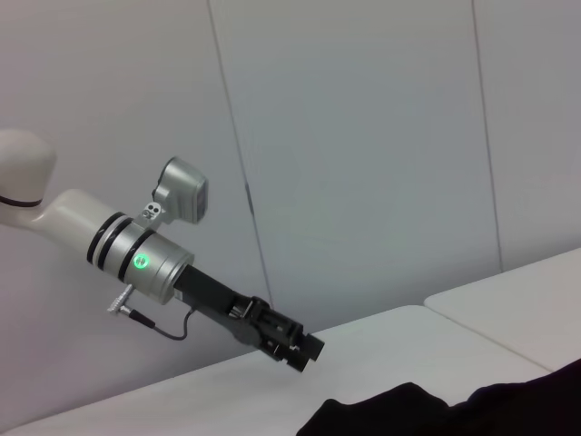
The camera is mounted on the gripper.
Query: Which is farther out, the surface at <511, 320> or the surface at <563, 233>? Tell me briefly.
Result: The surface at <563, 233> sits farther back.
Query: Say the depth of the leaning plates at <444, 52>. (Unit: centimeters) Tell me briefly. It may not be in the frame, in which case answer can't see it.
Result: can't see it
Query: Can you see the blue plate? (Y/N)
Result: N
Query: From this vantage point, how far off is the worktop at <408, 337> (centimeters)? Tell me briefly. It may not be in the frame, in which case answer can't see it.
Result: About 71.3cm.
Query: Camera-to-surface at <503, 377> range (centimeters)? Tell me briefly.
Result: 57.9cm from the camera.
